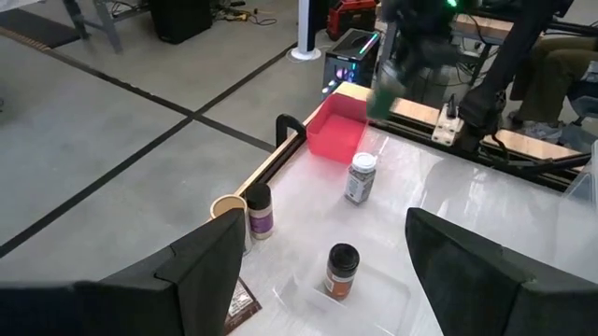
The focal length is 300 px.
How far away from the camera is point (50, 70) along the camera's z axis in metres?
2.724

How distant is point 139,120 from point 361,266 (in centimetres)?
220.1

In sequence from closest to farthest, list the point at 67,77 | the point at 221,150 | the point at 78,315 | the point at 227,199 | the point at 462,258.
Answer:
1. the point at 78,315
2. the point at 462,258
3. the point at 227,199
4. the point at 221,150
5. the point at 67,77

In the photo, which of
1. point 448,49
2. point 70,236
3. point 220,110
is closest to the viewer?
point 448,49

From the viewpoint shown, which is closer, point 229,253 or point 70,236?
point 229,253

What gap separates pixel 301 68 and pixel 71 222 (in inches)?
84.28

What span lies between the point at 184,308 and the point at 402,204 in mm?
631

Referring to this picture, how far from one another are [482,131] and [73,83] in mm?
3114

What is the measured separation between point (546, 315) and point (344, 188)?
622 mm

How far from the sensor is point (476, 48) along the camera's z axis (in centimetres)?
249.8

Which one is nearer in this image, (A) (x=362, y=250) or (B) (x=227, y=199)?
(B) (x=227, y=199)

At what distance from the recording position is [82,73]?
2.701 meters

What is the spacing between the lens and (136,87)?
2562 millimetres

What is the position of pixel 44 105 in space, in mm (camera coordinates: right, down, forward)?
(-2008, -505, 2340)

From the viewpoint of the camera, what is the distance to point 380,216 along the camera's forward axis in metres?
0.621

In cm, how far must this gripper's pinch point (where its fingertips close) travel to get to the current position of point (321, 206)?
53.0

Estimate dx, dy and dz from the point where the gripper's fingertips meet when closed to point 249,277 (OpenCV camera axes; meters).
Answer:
(-0.098, 0.167, 0.412)

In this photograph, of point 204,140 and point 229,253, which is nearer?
point 229,253

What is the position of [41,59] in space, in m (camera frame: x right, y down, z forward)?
(-2.478, -1.063, 2.858)

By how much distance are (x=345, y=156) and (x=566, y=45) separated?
1.980 meters

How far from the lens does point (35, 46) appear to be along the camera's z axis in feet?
9.942

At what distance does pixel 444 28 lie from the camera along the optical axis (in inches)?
17.28

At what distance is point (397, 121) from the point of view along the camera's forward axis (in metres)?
0.838

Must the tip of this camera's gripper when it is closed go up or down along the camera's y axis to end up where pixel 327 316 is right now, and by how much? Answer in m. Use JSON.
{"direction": "down", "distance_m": 0.214}

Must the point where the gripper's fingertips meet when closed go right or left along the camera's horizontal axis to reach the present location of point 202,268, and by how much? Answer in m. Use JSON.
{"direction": "left", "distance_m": 0.033}

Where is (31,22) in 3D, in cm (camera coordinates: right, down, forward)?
(-303.9, -166.4, 337.9)

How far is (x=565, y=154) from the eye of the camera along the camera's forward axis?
0.750 metres
